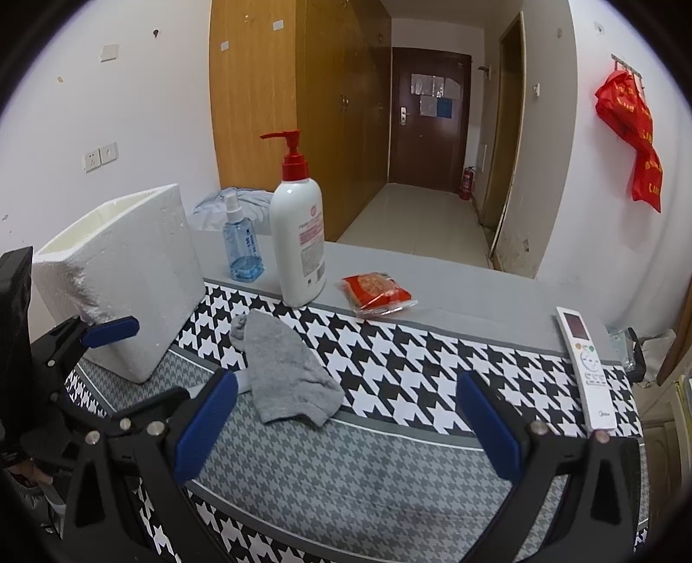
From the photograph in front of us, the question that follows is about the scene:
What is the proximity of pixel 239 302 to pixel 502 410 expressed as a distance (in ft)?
1.05

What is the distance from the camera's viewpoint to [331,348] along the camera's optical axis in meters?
0.27

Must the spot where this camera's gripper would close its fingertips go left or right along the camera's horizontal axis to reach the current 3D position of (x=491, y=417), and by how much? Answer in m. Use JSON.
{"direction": "right", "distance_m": 0.049}

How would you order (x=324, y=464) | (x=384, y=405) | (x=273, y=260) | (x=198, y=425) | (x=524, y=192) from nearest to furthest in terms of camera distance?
(x=198, y=425), (x=324, y=464), (x=384, y=405), (x=273, y=260), (x=524, y=192)

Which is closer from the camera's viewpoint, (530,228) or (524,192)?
(530,228)

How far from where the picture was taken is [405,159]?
10.684 feet

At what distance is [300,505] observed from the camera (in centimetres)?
14.6

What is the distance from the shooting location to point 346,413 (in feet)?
0.69

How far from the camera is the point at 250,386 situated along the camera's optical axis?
0.733 feet

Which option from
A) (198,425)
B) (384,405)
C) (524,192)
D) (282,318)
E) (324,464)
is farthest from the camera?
(524,192)

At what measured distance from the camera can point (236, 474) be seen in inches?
6.33

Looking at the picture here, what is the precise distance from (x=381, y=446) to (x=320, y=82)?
65.89 inches

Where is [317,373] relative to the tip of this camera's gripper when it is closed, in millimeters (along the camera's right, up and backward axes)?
(-27, -34, -100)

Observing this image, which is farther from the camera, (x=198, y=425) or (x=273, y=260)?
(x=273, y=260)

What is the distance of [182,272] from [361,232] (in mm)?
2005

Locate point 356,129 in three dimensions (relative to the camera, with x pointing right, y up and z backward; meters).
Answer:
(0.082, 1.389, -1.917)

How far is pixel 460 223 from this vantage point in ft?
8.02

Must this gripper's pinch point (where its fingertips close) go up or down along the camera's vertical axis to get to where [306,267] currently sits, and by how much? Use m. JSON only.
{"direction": "up", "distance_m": 0.067}

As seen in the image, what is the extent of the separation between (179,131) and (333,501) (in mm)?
1600

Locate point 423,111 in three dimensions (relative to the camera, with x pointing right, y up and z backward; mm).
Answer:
(1011, 2397, -2759)

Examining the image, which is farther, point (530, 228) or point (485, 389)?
point (530, 228)

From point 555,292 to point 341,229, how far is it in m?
1.89

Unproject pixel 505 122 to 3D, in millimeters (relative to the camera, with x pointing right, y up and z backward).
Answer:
(1454, 1572, -1715)

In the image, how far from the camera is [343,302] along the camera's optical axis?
325 mm

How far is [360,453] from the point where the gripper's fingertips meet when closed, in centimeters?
10.2

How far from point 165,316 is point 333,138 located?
5.514ft

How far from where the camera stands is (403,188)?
3334mm
